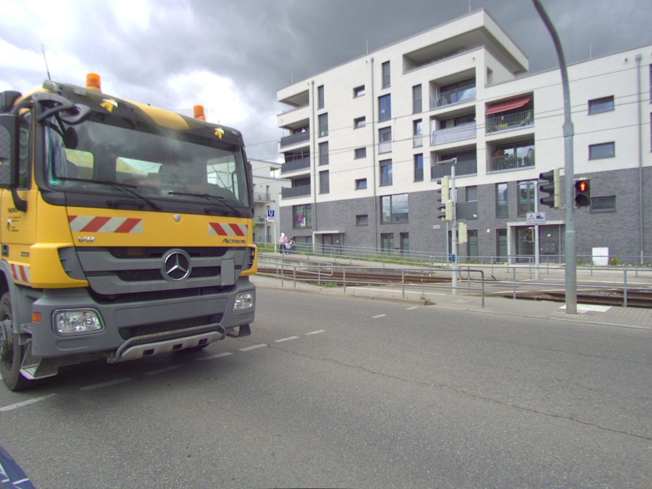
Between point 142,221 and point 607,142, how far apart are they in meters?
30.5

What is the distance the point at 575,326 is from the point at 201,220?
6.97 meters

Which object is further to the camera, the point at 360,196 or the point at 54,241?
the point at 360,196

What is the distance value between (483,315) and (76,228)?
785cm

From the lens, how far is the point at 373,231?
125ft

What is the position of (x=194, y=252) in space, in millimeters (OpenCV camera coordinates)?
(-1527, 93, 4666)

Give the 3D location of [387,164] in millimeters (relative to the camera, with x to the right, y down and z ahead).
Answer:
(5575, -7028, 37137)

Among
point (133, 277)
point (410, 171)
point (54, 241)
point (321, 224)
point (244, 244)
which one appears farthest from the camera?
point (321, 224)

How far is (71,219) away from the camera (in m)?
3.73

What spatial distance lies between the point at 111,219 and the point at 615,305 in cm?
1111

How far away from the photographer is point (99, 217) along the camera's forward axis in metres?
3.90

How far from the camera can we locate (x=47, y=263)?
349 centimetres

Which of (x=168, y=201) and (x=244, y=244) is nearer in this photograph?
(x=168, y=201)

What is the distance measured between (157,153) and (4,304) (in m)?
2.94

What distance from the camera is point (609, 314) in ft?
28.5

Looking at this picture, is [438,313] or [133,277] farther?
[438,313]

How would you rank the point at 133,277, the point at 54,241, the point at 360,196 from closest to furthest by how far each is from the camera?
1. the point at 54,241
2. the point at 133,277
3. the point at 360,196

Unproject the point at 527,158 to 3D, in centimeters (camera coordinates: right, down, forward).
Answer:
(1441, -596, 2969)

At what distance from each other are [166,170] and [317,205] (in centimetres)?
3700

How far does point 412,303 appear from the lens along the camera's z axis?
1032cm

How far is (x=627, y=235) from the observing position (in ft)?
85.1

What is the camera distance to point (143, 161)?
19.6ft

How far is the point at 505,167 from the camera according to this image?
3030 centimetres
